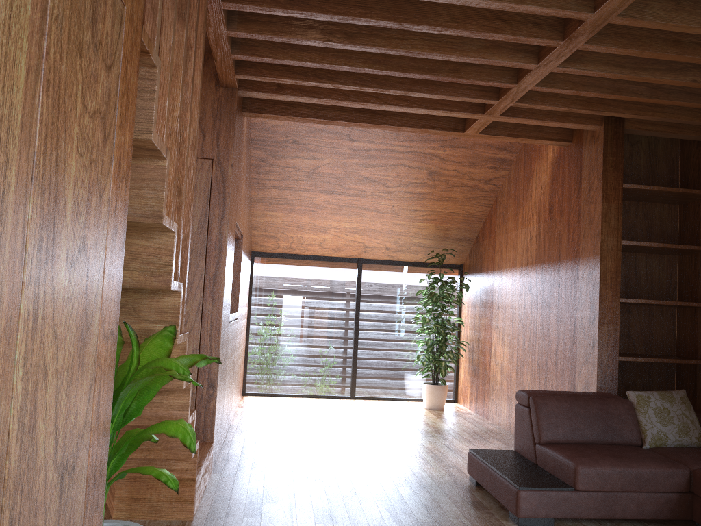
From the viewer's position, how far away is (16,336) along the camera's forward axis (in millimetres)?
768

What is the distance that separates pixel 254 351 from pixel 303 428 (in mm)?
1804

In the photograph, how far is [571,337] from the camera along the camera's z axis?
4.26 metres

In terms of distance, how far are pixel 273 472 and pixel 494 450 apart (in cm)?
134

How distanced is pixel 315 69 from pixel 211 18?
0.86 metres

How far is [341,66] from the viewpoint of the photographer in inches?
129

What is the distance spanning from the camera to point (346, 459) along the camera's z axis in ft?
13.2

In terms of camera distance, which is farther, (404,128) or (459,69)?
(404,128)

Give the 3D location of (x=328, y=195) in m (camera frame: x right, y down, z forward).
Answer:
(-0.31, -0.69, 5.90)

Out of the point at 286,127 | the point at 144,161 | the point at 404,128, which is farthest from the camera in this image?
the point at 286,127

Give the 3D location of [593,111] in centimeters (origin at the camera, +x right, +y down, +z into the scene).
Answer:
(144, -96, 375)

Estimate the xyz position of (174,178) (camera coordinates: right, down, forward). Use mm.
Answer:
(-605, -286, 1972)

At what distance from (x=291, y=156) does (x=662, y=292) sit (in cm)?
322

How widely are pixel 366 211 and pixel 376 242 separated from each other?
1.79ft

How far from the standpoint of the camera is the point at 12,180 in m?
0.73

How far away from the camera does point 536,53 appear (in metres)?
3.11

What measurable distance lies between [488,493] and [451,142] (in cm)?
306

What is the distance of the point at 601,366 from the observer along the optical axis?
3.91 m

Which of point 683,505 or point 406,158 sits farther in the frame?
point 406,158

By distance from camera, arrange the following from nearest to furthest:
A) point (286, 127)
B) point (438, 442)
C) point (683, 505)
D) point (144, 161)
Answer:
point (144, 161) → point (683, 505) → point (438, 442) → point (286, 127)

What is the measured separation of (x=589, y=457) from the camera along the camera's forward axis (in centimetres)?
309

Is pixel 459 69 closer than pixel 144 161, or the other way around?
pixel 144 161

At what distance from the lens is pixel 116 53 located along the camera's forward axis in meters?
1.12
